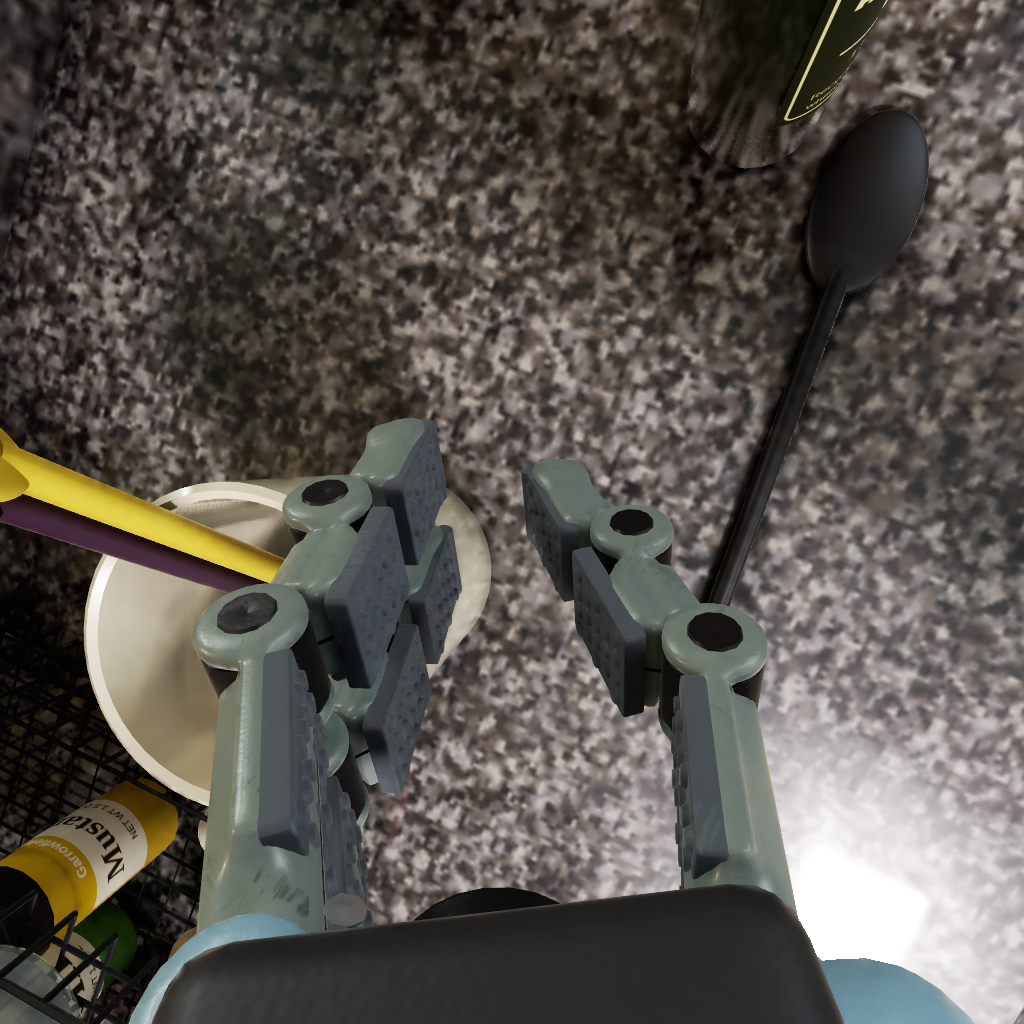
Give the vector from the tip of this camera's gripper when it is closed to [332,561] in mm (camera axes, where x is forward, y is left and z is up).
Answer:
(-45, 21, -5)

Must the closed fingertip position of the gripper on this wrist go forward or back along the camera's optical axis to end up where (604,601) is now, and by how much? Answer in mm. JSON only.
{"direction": "back", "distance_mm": 37}

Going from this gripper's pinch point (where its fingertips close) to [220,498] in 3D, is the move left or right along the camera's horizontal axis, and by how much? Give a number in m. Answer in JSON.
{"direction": "left", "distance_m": 0.086}

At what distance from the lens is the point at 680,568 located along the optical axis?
1.093ft

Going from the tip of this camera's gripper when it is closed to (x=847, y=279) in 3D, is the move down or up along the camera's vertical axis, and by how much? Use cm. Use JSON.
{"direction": "up", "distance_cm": 10.4}

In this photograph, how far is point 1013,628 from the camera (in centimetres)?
31.0

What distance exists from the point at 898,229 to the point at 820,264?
3.3 centimetres

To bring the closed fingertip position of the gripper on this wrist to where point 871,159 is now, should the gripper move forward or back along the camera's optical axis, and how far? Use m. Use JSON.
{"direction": "forward", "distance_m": 0.148}

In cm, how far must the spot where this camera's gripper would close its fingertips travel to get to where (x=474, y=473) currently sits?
20.3

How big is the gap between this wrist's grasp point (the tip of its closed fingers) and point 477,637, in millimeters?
218

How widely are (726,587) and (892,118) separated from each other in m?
0.214

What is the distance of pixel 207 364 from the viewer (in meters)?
0.367

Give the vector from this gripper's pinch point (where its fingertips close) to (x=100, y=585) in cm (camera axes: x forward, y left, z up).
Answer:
(7.1, 12.5, -2.1)

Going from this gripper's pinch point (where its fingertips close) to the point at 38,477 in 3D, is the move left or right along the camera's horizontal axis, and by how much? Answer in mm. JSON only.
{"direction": "left", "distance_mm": 112}

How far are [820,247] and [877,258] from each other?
0.079 feet

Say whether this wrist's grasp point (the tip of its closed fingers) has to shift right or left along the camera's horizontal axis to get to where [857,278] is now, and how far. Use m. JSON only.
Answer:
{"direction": "right", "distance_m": 0.156}

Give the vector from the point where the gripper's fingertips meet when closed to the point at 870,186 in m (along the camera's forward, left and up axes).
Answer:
(0.148, -0.158, 0.141)

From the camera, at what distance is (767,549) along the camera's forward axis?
0.325 m

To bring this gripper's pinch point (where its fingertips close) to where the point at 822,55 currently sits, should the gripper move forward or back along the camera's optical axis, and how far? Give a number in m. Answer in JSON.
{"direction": "forward", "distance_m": 0.074}

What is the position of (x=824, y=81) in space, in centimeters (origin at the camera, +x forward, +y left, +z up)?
(23.9, -10.9, 15.0)
